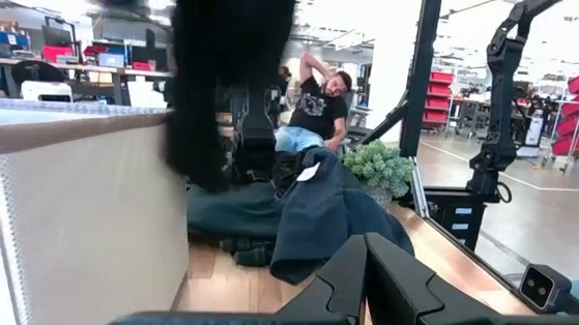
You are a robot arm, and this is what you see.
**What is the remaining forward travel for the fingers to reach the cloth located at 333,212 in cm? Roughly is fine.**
31 cm or so.

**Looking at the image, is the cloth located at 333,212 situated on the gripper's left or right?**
Left, judging by the image.

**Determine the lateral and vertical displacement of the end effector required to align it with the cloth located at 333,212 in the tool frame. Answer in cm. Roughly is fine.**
The gripper should go 1 cm left and 13 cm down.

